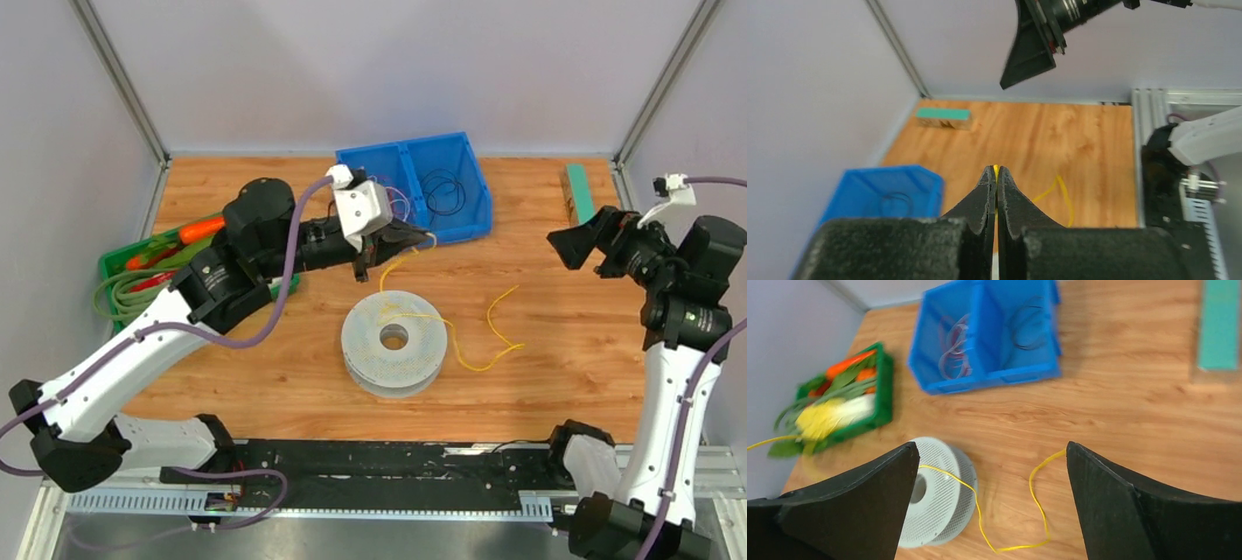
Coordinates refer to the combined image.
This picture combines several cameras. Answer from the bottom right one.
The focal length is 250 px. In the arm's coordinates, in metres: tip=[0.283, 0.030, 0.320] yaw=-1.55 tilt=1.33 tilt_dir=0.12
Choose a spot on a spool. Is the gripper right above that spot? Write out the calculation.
Spool: pixel (933, 496)
Where the gripper would land: (1066, 502)
Error right in the picture ≈ -0.216 m
Error up in the picture ≈ 0.014 m
Picture right, in the arm's axes = (cos(yaw), sin(yaw)) = (cos(-1.55), sin(-1.55)) = (0.021, -1.000)
Picture up, in the arm's axes = (-sin(yaw), cos(yaw)) = (1.000, 0.021)
Move = error right · picture right + error up · picture up = -0.216 · (0.021, -1.000) + 0.014 · (1.000, 0.021) = (0.009, 0.216) m
New position = tip + move = (0.283, 0.030) + (0.009, 0.216) = (0.292, 0.246) m
Distance to move = √(0.009² + 0.216²) = 0.216 m
Lined up (within 0.02 m)? 0.216 ≥ 0.02, so no
